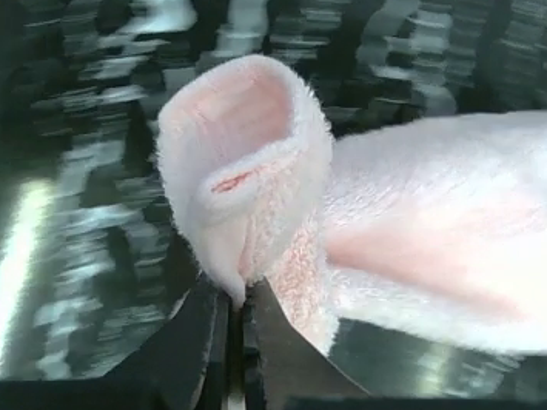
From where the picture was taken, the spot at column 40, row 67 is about 36.7 centimetres away.
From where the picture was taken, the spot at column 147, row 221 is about 38.1 centimetres away.
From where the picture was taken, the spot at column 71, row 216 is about 37.1 centimetres away.
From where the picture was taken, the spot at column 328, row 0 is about 40.8 centimetres away.
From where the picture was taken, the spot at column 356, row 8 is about 41.2 centimetres away.
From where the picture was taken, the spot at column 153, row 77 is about 38.2 centimetres away.
